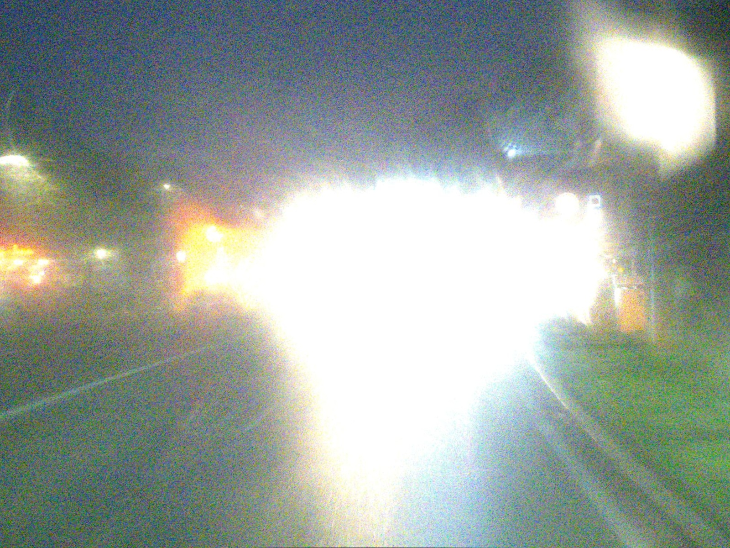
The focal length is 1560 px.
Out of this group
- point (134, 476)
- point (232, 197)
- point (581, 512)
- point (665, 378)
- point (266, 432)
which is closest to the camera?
point (581, 512)

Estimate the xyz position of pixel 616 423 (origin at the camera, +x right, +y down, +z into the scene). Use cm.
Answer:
(203, 120, 1266)

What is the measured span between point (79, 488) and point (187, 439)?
2333 millimetres

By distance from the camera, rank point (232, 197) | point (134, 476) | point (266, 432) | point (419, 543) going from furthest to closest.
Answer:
point (232, 197), point (266, 432), point (134, 476), point (419, 543)

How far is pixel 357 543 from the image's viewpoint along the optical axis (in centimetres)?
814

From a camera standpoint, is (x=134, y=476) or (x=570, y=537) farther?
(x=134, y=476)

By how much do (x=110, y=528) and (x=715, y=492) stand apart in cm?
342

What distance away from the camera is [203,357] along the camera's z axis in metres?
21.3

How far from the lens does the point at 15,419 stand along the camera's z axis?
1321cm

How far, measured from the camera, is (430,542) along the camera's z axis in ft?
26.5

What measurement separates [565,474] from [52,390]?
6.67 m

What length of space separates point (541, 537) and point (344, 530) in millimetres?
1068

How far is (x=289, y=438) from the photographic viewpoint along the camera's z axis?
12.3 meters

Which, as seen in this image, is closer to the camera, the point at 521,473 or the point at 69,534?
the point at 69,534

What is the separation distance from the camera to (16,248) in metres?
27.8

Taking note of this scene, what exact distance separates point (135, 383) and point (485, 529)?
8753mm

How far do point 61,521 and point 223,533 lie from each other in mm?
903

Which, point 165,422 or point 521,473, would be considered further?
point 165,422

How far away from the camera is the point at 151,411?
13.9 meters

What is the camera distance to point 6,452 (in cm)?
1118

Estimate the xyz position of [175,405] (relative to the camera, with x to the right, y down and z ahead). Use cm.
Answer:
(-175, 121, 1447)

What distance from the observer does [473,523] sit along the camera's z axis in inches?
341

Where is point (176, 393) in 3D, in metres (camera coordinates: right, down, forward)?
(-1.86, 1.17, 15.43)
